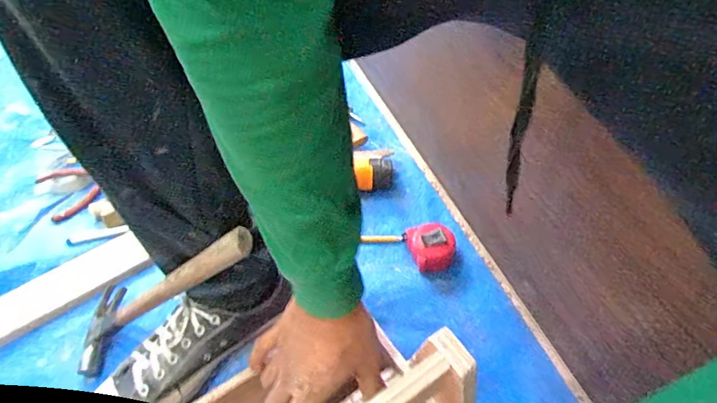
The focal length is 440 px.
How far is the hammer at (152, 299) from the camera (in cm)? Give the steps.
Edges: (78, 371), (251, 232)
Real size across the view ≈ 25.6 cm
Size in the image = sqrt((251 - 78)^2 + (371 - 232)^2) = 222 px
Depth = focal length * real size / size in the image = 440 * 25.6 / 222 = 50.7 cm
